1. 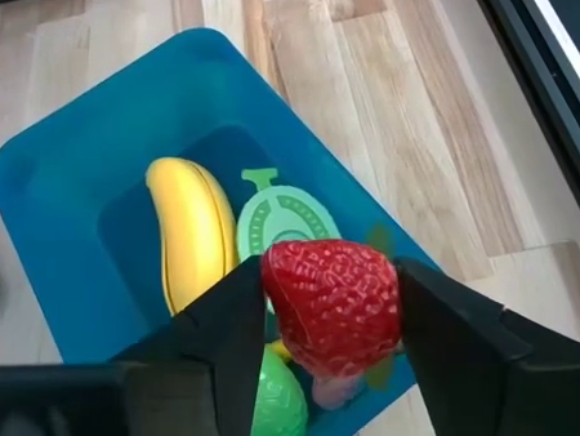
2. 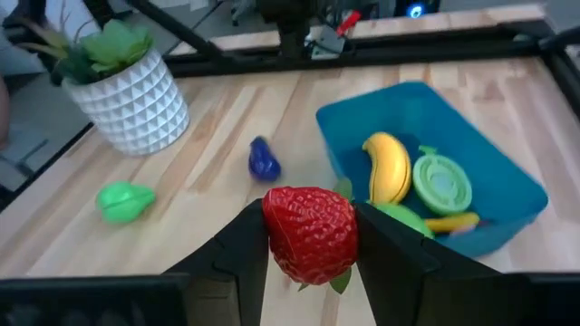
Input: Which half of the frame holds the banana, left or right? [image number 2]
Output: Right
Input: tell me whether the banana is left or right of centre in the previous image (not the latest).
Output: Left
